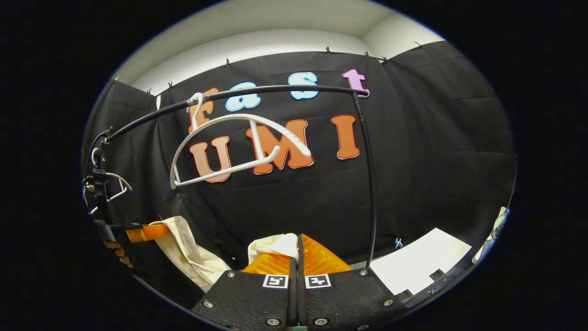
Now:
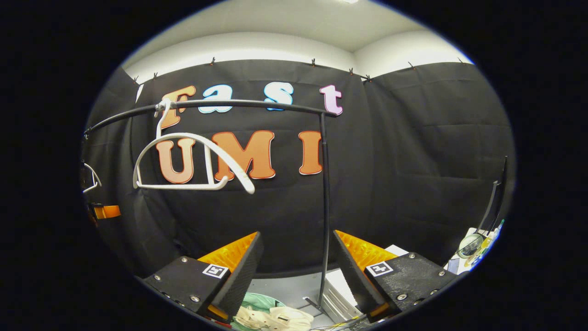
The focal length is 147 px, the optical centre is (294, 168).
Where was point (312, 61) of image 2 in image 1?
[327, 49]
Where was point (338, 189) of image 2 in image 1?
[378, 173]
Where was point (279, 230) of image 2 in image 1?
[322, 219]
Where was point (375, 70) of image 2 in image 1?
[389, 51]
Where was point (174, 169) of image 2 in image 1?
[211, 169]
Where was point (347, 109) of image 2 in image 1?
[373, 90]
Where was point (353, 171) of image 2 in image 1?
[390, 153]
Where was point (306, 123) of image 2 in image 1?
[337, 108]
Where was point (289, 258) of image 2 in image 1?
[332, 248]
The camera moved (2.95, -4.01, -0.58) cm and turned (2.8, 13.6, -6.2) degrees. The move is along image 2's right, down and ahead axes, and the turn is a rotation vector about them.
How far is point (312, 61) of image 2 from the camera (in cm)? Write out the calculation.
Same point in image 1: (327, 49)
Lens distortion: too large to triangulate
Depth: about 94.1 cm
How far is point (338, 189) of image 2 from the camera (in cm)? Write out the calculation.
Same point in image 1: (378, 173)
Lens distortion: too large to triangulate
Depth: about 102.5 cm
